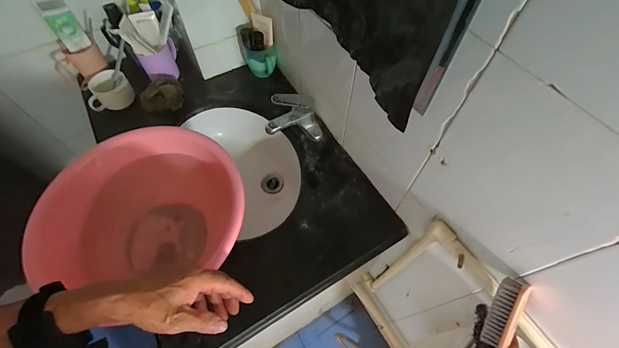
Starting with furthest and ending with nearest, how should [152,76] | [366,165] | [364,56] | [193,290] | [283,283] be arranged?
[152,76], [366,165], [283,283], [364,56], [193,290]

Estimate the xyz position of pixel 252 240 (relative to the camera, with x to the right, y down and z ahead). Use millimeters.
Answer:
(-119, 138, 615)

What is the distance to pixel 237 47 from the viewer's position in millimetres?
828

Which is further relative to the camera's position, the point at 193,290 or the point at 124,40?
the point at 124,40

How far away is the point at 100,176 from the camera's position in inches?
23.56

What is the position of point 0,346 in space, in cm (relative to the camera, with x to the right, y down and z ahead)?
(-30.0, 16.8, 28.7)

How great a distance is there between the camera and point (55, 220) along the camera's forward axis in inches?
22.01

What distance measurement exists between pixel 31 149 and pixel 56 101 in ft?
0.684

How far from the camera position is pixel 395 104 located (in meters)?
0.355

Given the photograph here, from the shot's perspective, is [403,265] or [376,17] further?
[403,265]

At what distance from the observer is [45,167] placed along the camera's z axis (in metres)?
1.032

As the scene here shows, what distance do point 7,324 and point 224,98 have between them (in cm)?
63.6

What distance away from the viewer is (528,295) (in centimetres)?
39.8

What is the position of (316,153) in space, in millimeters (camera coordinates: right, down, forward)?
(17, -50, 717)

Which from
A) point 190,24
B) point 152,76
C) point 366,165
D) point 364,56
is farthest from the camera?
point 190,24

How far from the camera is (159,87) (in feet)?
2.479

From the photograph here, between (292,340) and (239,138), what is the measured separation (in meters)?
0.858

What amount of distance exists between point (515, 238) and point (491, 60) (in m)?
0.229

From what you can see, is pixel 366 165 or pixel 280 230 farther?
pixel 366 165

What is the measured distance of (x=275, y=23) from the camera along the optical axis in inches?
29.27

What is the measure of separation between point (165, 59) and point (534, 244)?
0.886m

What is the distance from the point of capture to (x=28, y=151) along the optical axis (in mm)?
980

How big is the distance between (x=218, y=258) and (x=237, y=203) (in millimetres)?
91
